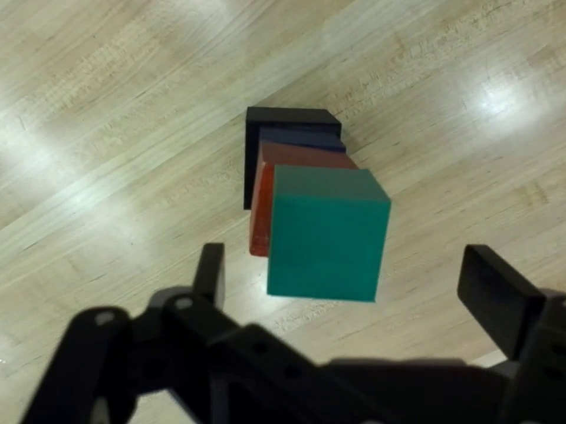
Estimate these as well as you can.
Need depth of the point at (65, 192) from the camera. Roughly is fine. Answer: 0.38 m
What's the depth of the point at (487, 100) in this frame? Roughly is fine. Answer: 0.36 m
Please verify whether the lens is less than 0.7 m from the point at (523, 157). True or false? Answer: True
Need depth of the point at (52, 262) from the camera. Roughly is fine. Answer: 0.40 m
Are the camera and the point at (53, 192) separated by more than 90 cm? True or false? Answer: False
